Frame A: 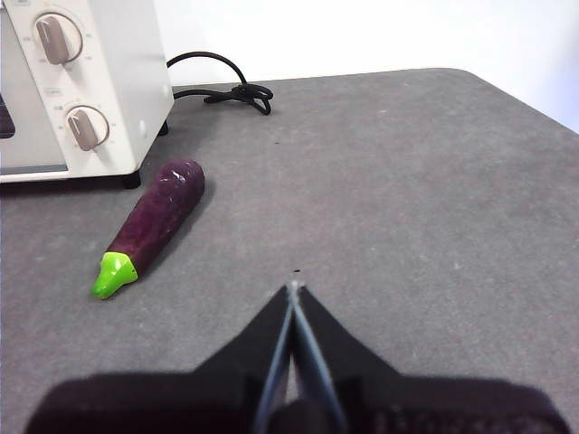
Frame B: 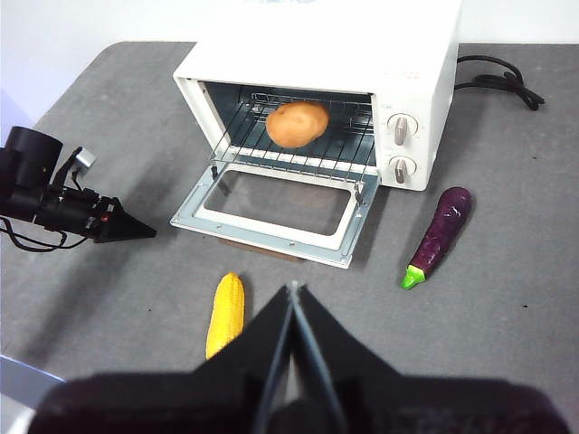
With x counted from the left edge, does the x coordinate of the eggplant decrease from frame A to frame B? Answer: no
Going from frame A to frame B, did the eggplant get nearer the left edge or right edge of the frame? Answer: right edge
